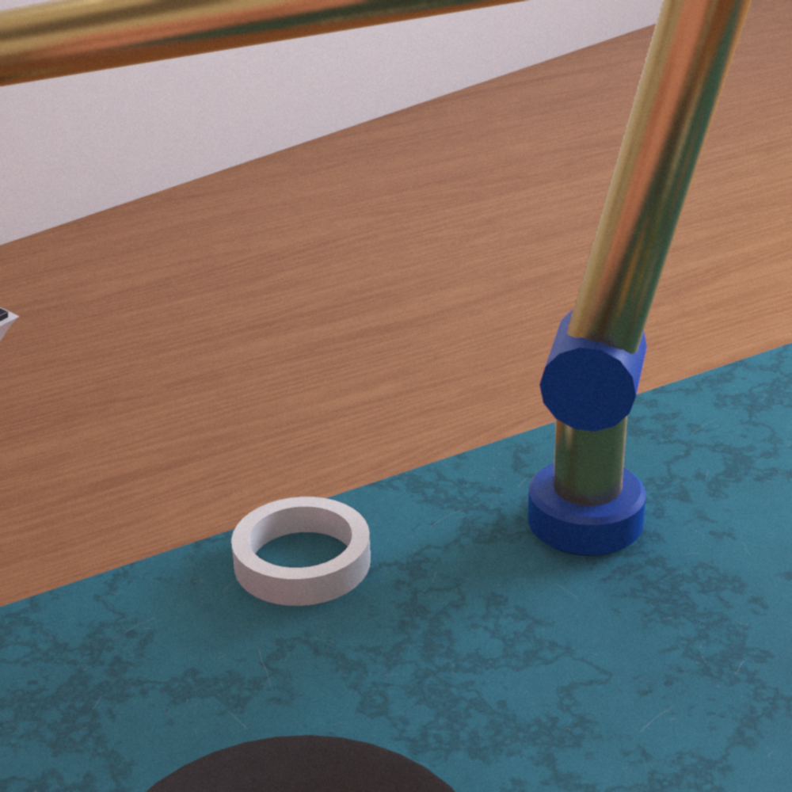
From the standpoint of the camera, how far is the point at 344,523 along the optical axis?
103.0cm

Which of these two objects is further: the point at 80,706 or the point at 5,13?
the point at 5,13

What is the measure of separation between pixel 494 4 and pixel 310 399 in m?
1.60

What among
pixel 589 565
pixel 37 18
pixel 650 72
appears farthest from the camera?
pixel 589 565

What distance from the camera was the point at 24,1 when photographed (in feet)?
9.39

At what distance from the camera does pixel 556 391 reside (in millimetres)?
960

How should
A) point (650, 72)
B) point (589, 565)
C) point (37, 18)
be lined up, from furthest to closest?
point (589, 565) > point (37, 18) > point (650, 72)

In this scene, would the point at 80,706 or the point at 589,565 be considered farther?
the point at 589,565

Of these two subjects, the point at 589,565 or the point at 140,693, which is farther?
the point at 589,565

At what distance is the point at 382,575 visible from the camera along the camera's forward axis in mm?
1005

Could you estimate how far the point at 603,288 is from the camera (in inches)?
36.41

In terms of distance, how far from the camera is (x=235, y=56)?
3298 millimetres

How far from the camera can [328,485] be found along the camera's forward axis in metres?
2.19

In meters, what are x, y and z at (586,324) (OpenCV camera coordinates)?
(0.131, -0.049, 0.945)

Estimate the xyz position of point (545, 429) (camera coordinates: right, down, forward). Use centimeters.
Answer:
(12.7, 2.9, 117.3)

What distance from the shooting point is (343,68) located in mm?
3554

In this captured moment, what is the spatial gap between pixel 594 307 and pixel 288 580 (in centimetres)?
28.5

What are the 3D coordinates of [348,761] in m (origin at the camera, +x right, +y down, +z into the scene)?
(-0.028, 0.219, 0.823)

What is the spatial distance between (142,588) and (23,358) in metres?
1.67

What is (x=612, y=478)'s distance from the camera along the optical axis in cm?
100.9

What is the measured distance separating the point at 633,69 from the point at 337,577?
3.31 m

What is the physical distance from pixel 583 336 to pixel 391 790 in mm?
335

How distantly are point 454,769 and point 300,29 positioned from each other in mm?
480
